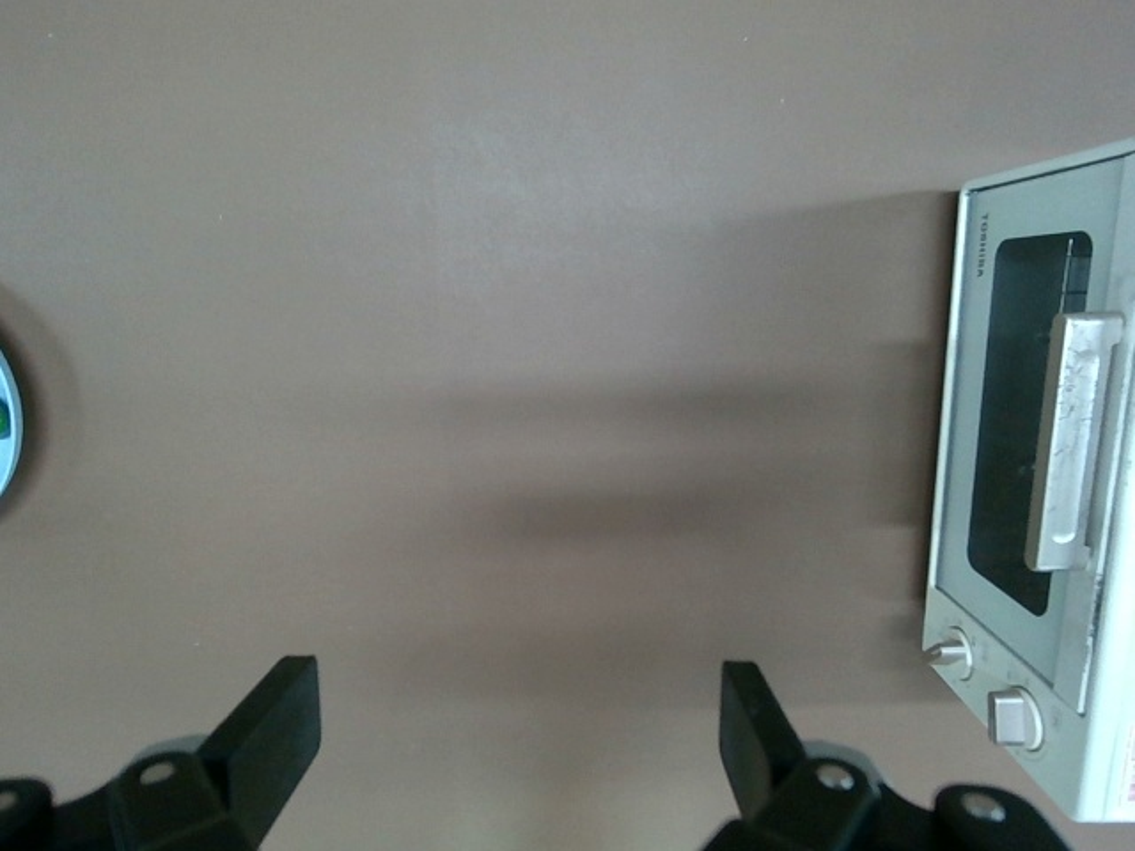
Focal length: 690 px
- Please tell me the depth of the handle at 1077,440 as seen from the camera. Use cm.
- about 33.9 cm
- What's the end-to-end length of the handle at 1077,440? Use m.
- about 0.135 m
